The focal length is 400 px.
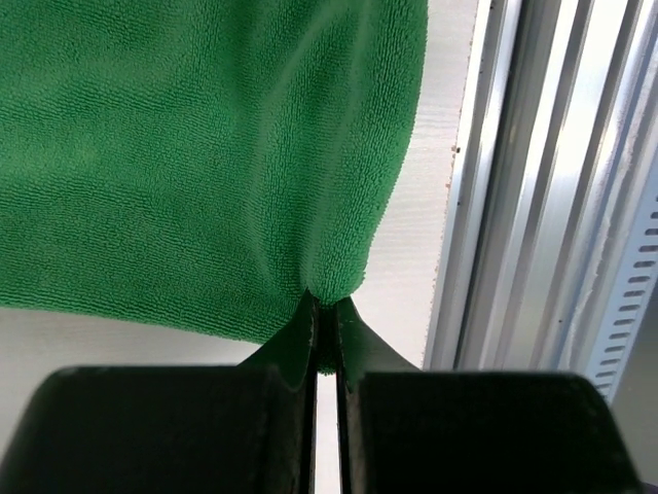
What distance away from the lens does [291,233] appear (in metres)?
0.15

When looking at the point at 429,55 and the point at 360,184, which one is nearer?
the point at 360,184

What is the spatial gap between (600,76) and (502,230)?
0.302 feet

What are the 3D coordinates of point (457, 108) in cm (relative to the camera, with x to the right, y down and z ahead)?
(6.0, -6.6, 19.1)

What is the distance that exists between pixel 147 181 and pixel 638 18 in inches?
9.75

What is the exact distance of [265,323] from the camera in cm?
15.7

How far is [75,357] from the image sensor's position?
0.18 meters

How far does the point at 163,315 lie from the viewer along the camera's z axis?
160 millimetres

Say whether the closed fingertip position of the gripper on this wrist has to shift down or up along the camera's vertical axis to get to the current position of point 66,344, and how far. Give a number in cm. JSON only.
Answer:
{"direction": "down", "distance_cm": 2.6}

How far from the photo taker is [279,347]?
91mm

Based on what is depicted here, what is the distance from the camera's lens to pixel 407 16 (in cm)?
11.8

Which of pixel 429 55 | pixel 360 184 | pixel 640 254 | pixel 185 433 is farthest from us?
pixel 640 254

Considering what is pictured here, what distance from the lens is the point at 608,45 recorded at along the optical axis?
0.20 m

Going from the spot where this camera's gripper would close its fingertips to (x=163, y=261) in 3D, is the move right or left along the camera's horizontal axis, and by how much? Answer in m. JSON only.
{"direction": "left", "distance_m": 0.064}

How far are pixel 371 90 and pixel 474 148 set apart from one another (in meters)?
0.11

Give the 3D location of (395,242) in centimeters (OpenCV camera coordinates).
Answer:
(3.3, -0.2, 20.5)

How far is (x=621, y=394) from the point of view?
0.995 feet

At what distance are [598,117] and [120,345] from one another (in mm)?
270

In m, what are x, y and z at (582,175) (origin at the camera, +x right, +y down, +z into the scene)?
(0.143, -0.040, 0.224)

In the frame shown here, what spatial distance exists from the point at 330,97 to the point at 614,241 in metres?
0.21

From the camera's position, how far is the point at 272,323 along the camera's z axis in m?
0.16

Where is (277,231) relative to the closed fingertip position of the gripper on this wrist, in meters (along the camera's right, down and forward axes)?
(-0.018, -0.023, -0.002)

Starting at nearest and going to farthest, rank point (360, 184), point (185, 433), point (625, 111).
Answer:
1. point (185, 433)
2. point (360, 184)
3. point (625, 111)

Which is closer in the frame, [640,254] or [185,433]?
[185,433]

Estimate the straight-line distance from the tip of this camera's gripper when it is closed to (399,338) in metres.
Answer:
0.09

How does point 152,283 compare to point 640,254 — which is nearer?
point 152,283

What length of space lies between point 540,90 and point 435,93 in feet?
0.20
